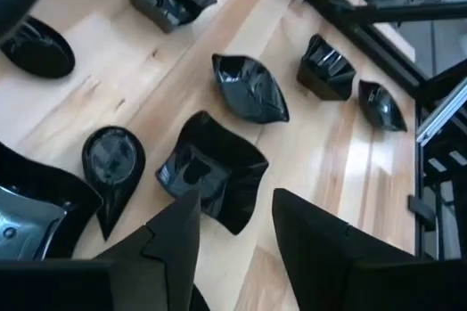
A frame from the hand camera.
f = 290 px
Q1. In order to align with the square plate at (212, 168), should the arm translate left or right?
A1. Left.

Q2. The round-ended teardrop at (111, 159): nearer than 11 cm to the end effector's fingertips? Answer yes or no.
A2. No.

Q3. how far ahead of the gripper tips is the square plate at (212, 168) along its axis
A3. 15.8 cm.

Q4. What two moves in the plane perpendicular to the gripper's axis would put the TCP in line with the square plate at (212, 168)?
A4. 1.0 cm left, then 5.2 cm down.

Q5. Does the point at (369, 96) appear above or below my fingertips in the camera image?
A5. Above.

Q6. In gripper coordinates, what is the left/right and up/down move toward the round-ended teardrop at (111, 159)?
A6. 9.2 cm left, then 2.9 cm down.

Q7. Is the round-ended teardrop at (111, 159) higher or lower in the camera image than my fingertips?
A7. Higher.

